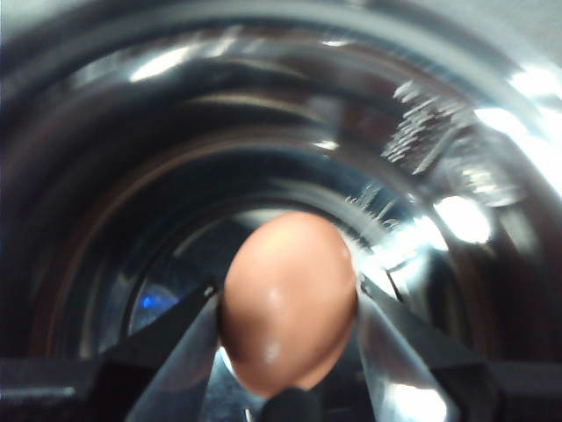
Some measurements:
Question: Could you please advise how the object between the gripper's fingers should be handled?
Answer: Gently, with a light grip.

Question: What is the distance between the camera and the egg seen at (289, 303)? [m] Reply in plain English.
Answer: The depth is 0.103 meters.

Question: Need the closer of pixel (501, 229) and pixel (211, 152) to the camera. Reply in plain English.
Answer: Pixel (501, 229) is the nearer one.

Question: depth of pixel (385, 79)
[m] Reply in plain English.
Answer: Pixel (385, 79) sits about 0.150 meters away.

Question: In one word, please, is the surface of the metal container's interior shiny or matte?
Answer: Shiny

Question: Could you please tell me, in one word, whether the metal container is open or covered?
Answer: Open

